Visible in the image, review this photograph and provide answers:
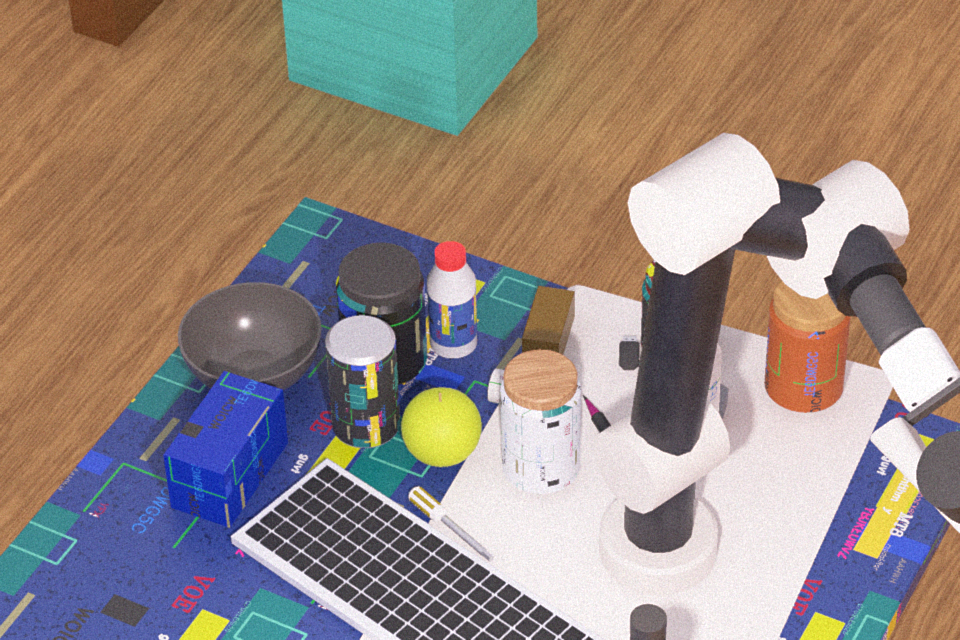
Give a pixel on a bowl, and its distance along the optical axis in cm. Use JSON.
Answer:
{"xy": [250, 334], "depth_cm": 283.2}

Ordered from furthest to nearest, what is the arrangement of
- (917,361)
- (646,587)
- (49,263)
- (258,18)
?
(258,18) > (49,263) > (646,587) > (917,361)

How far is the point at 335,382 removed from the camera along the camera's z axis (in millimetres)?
2678

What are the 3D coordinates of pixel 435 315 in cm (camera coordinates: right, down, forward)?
(-4.4, -0.4, 278.4)

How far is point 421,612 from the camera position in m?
2.559

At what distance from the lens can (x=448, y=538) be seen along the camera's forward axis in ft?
8.615

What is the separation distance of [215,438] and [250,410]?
1.85 inches

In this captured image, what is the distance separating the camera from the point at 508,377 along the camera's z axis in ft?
8.573

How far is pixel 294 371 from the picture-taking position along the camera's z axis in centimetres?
273.3

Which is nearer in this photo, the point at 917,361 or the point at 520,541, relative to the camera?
the point at 917,361

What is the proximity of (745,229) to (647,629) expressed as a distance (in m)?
0.330

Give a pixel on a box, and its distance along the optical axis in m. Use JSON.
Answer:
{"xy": [226, 449], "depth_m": 2.631}

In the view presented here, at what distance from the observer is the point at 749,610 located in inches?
101.38

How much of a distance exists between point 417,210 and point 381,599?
1.590 meters

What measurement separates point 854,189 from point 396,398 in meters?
0.585

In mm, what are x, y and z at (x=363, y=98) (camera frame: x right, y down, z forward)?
(-176, -334, 4264)

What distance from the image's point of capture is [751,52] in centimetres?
435.0

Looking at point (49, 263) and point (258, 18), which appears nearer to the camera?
point (49, 263)

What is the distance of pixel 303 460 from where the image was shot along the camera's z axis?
8.929 feet
